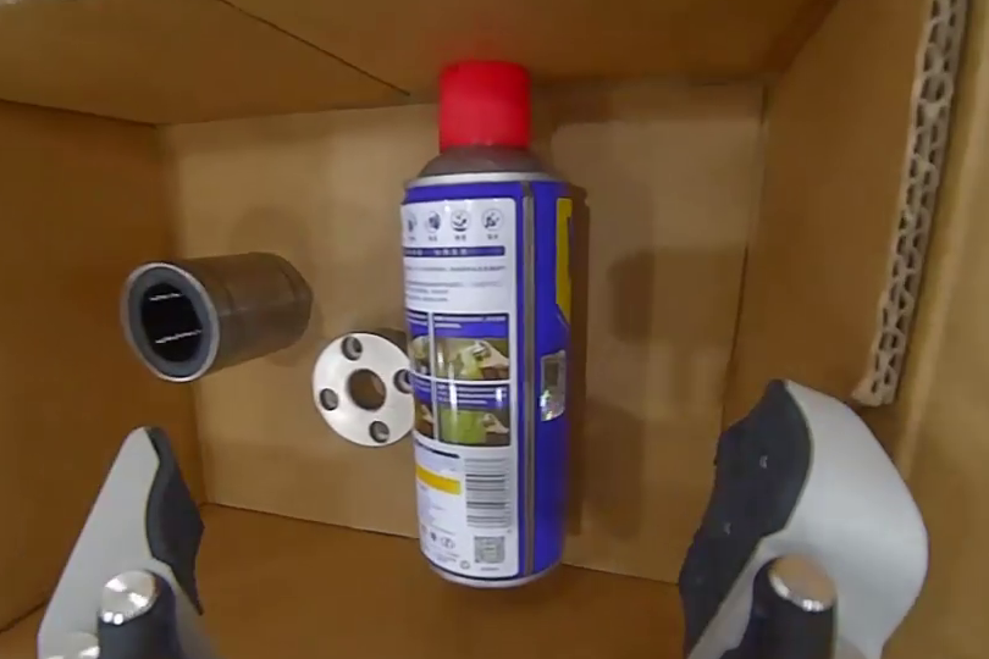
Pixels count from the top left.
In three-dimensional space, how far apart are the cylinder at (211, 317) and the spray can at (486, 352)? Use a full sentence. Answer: distance from the cylinder to the spray can is roughly 11.3 centimeters
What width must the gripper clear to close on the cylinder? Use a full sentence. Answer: To grasp the cylinder, the gripper must open about 4.7 centimeters.
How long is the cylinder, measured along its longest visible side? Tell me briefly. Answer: The maximum extent of the cylinder is roughly 8.3 centimeters.
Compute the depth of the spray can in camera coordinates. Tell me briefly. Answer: The spray can is at a depth of 20.3 centimeters.
